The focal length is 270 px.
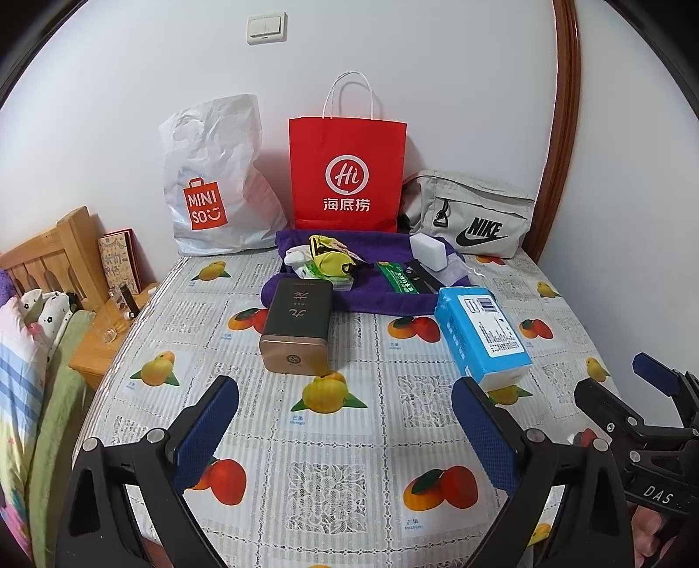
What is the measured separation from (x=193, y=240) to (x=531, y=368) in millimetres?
681

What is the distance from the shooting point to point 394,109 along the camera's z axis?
50.0 cm

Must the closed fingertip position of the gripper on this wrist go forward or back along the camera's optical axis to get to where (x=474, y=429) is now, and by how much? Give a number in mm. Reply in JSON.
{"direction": "back", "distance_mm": 44}

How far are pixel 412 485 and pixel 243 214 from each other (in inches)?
19.72

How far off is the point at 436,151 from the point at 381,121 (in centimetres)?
22.0

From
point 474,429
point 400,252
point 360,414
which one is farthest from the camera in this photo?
point 400,252

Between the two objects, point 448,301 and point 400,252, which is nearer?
point 448,301

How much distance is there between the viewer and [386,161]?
1.547 ft

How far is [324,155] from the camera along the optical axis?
1.523 ft

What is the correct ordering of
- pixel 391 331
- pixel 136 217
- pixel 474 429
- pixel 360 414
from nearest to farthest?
pixel 474 429 → pixel 360 414 → pixel 391 331 → pixel 136 217

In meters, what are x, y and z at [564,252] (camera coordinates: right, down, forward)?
(0.649, -0.151, 0.589)

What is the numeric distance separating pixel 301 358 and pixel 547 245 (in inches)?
32.24

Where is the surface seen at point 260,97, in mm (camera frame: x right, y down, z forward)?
(-195, -473, 458)

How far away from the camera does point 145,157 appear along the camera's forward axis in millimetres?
497

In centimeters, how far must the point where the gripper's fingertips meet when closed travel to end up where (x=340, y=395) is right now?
19.7

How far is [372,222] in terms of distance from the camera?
1.829 ft

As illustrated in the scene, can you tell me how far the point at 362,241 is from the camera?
0.56 metres

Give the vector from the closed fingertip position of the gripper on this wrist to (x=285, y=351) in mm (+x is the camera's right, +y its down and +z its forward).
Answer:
(-70, 21, 172)

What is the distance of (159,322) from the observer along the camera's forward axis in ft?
1.24

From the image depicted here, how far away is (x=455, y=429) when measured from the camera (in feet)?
0.90

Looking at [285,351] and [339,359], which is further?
[339,359]

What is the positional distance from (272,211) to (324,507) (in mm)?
517

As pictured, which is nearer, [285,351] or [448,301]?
[285,351]

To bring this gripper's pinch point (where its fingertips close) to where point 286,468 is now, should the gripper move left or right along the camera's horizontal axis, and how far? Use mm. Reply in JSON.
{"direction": "left", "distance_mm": 61}

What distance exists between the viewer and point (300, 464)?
0.24 metres

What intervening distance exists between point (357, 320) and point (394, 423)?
6.74 inches

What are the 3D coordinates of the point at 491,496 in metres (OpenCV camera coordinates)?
(0.160, 0.212, 0.205)
